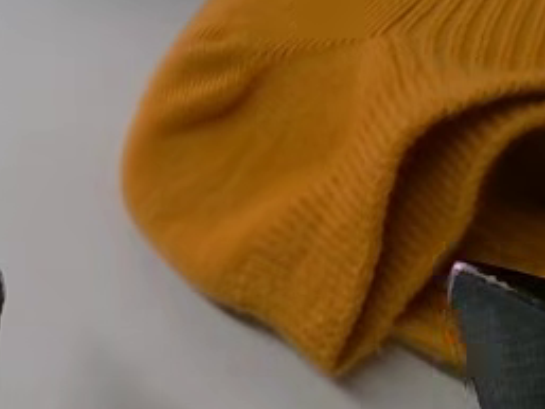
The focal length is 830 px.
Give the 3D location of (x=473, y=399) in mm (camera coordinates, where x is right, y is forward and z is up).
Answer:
(28, 120, -27)

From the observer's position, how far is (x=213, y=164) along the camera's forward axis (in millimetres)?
137

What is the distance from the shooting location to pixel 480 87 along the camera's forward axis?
115 mm

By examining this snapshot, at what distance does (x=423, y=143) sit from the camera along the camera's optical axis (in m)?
0.12

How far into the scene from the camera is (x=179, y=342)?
132 mm

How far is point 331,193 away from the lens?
123 mm

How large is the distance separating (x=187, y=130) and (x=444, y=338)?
0.05 metres

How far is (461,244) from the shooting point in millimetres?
128

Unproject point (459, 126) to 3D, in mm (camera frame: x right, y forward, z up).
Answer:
(25, 116, 11)

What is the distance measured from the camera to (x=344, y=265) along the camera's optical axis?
0.392 feet

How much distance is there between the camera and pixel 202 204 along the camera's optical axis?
13.6 cm

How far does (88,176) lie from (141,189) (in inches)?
0.78

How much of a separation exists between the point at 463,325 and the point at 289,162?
1.56 inches

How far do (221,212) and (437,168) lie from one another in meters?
0.04

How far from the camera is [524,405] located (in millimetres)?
88

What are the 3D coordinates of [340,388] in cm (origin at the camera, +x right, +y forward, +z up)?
(1.0, 12.4, -2.7)
